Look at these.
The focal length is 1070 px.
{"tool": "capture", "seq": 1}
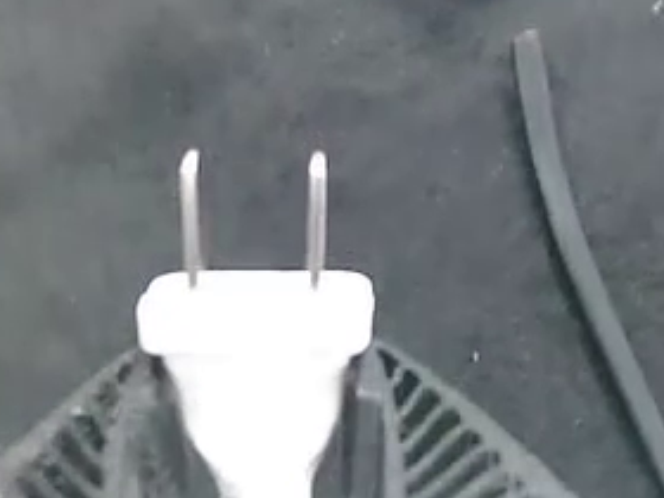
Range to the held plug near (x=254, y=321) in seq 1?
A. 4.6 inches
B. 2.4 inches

A

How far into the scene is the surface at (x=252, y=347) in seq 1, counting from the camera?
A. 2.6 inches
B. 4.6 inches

B

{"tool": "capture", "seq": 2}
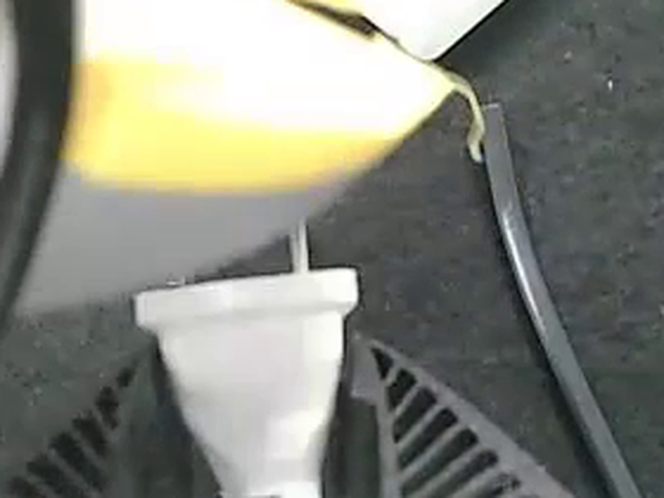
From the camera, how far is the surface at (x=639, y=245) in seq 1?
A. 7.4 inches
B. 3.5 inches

A

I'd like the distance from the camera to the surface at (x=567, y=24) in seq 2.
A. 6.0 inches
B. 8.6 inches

B

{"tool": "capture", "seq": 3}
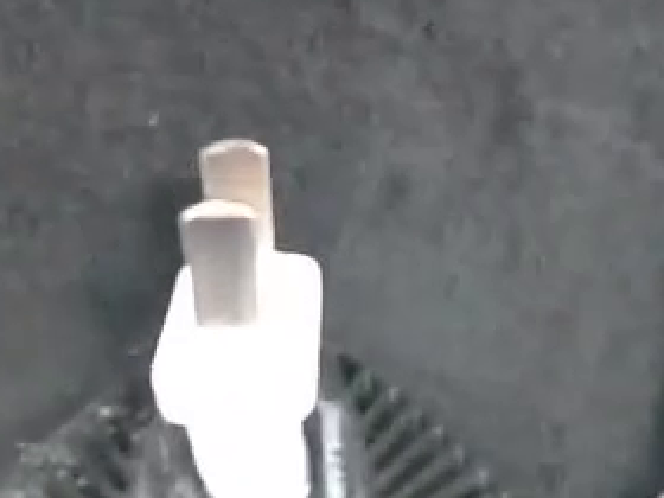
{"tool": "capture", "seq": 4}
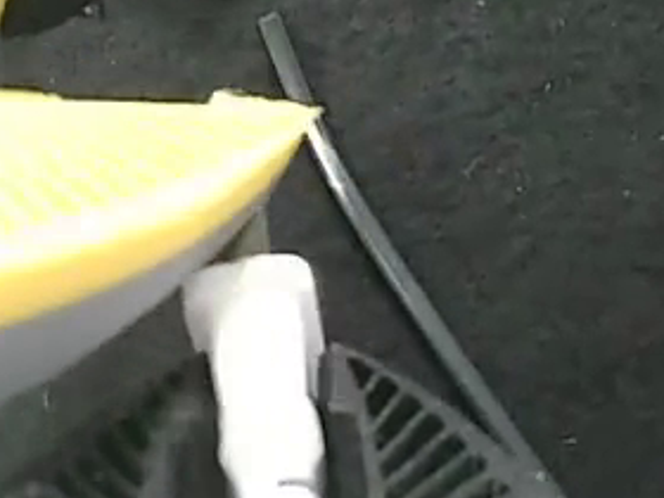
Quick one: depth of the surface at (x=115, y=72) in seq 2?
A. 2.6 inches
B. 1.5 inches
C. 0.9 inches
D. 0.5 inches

A

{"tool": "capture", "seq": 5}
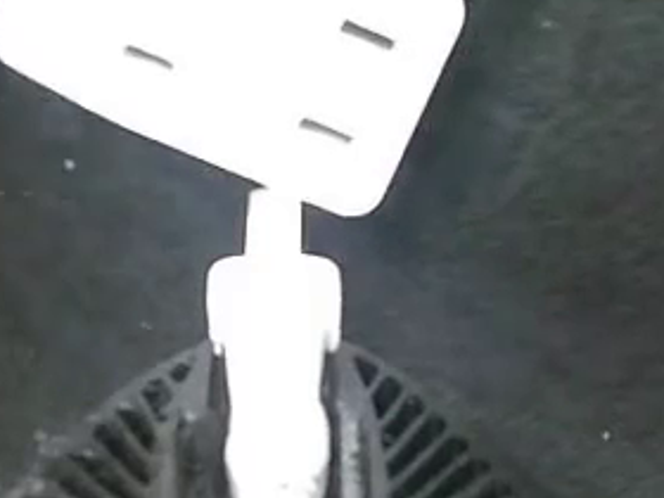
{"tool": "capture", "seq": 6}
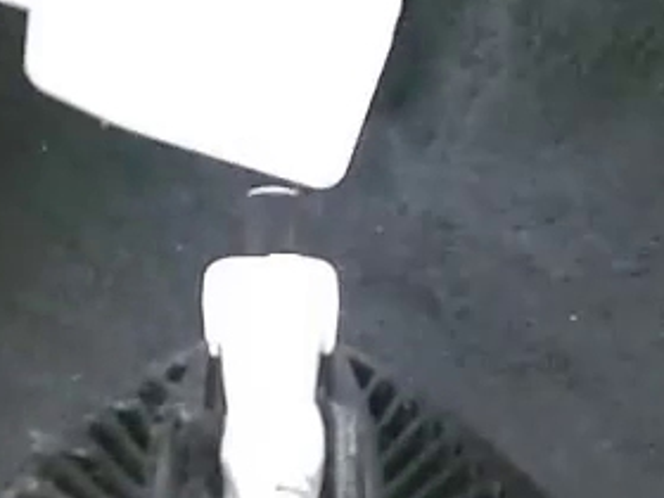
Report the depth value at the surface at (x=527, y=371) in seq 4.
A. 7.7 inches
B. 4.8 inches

A

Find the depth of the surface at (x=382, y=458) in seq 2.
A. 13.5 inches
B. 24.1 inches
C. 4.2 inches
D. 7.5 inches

C

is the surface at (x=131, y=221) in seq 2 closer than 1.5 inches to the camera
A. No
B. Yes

A

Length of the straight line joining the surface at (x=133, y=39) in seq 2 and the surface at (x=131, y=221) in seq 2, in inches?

0.6 inches

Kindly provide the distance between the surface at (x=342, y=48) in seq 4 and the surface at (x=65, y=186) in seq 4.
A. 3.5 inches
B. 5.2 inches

B

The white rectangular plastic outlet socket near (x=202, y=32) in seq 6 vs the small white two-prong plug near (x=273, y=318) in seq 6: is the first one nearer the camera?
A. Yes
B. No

B

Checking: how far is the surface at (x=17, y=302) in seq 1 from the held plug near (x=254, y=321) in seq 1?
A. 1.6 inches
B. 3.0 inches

B

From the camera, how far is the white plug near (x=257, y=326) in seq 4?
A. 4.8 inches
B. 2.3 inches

A

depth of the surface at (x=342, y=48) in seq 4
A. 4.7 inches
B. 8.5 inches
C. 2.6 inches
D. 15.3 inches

B

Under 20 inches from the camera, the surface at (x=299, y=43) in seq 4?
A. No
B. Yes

B

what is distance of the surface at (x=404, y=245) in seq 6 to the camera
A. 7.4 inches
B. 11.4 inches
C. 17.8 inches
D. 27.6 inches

A

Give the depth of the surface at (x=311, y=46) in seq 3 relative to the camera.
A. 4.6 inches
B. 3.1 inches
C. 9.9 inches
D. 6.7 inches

A

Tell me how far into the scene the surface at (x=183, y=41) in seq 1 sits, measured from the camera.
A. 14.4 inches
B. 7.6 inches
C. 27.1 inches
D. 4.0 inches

B

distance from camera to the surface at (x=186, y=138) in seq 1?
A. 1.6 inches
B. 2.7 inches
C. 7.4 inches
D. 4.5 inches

C

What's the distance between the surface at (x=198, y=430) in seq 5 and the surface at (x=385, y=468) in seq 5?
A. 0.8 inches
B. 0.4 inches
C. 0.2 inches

A

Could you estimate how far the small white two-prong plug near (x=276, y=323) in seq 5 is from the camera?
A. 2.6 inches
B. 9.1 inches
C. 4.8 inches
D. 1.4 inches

C

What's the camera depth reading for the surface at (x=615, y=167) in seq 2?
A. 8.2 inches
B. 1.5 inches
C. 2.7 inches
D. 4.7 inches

A

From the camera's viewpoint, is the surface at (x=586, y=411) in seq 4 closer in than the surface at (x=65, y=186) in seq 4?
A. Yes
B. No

B

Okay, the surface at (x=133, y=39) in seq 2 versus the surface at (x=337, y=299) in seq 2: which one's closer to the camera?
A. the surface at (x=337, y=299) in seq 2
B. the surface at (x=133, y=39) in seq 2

B

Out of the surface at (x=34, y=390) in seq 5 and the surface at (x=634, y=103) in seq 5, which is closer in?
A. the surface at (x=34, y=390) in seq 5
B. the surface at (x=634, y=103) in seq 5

B

